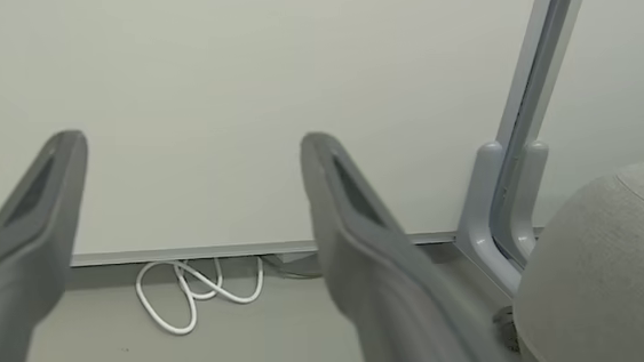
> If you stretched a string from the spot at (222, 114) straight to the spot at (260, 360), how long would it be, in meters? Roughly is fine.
Approx. 0.34 meters.
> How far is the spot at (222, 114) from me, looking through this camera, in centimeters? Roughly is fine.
Approx. 75 centimeters.
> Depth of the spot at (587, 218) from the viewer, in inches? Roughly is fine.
Approx. 26 inches.
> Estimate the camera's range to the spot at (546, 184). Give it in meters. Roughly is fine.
Approx. 1.01 meters.
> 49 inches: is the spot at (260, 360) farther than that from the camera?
No.
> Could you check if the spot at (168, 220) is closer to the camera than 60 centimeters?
No.
